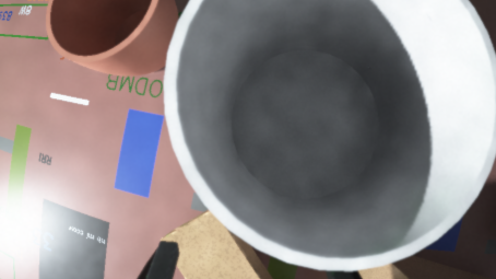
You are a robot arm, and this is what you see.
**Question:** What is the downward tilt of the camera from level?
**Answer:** Around 85 degrees.

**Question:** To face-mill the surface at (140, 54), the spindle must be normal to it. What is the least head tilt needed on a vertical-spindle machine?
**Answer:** Around 87 degrees.

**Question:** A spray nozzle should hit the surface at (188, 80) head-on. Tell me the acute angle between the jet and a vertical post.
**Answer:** Around 90 degrees.

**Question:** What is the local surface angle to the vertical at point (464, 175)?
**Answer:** Around 0 degrees.

